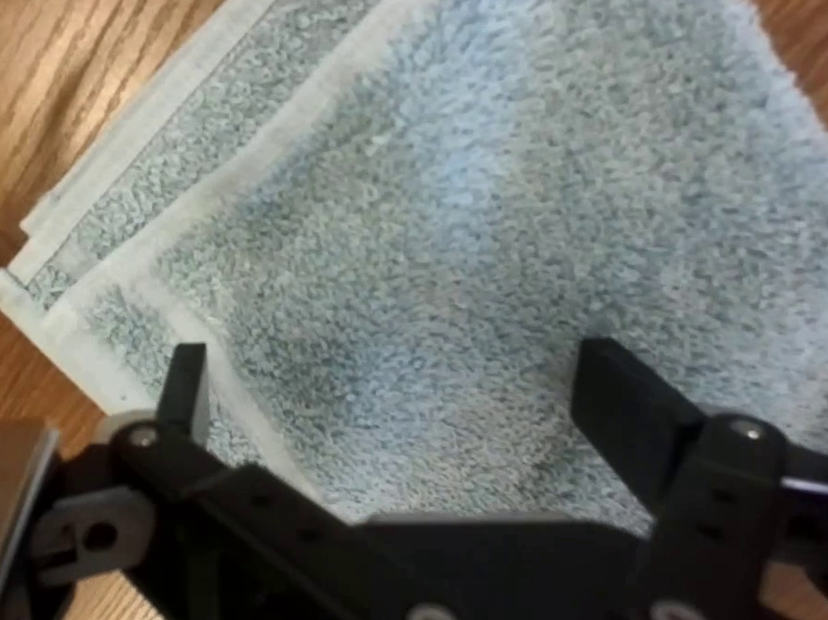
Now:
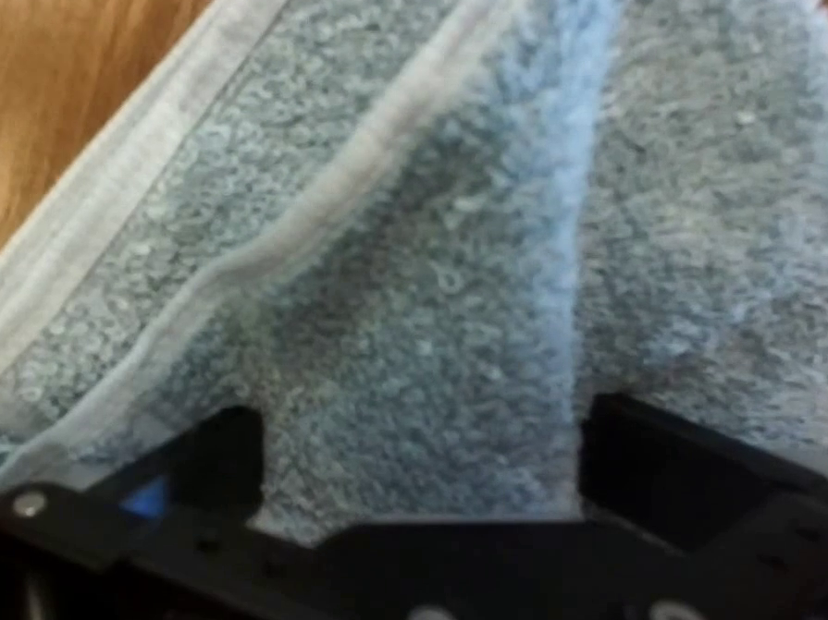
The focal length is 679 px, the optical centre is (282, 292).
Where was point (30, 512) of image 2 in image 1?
on the gripper
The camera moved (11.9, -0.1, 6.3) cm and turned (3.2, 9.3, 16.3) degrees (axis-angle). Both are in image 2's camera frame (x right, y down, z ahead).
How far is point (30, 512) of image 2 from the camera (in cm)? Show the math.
Same point in image 1: it moves with the camera, so can't triangulate
Depth by eye ≈ 9.1 cm
